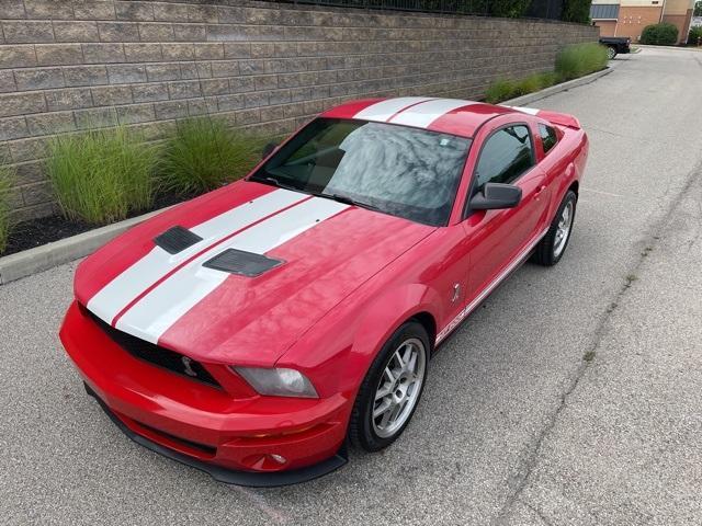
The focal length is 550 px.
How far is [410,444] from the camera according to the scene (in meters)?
2.79

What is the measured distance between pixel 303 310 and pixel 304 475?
0.69 m

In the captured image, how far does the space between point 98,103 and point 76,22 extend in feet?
2.43

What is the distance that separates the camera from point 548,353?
3.58 meters

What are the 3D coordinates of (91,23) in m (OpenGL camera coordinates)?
(-2.49, 2.30, -5.25)

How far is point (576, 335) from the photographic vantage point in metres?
3.78

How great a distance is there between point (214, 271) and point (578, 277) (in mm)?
3264

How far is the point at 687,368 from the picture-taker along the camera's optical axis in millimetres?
3451

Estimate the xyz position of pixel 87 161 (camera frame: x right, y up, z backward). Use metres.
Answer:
(-2.42, 0.93, -5.01)

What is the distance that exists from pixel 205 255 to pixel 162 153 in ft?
12.0

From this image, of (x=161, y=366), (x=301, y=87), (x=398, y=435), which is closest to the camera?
(x=161, y=366)

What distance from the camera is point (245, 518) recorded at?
2357 mm

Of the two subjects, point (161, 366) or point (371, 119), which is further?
point (371, 119)

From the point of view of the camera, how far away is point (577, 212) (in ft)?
20.1

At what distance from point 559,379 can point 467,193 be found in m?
1.27

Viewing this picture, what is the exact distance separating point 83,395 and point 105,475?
0.67 meters

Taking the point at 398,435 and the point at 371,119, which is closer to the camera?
the point at 398,435

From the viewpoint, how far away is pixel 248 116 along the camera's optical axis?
23.1ft

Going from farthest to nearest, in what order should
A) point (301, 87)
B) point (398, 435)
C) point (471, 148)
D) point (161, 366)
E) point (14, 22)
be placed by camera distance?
point (301, 87) → point (14, 22) → point (471, 148) → point (398, 435) → point (161, 366)

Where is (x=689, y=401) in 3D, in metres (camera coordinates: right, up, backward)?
(1.96, -0.80, -3.16)

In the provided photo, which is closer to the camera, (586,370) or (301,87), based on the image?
(586,370)

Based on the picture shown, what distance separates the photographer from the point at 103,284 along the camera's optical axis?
2645 mm

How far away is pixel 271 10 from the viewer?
23.1 ft
